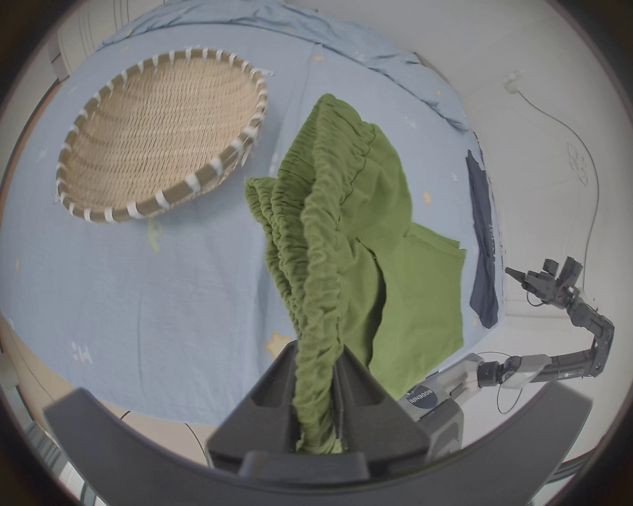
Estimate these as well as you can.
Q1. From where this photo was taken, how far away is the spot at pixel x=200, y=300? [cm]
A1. ~17.5 cm.

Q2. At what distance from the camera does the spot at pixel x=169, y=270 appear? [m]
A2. ~0.164 m.

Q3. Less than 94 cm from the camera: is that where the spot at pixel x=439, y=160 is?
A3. Yes.

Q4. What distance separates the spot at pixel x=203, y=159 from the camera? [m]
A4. ~0.184 m.

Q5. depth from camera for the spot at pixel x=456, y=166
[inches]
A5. ~18.1 in.

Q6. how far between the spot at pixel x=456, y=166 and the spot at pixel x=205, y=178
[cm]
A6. ~72.2 cm.

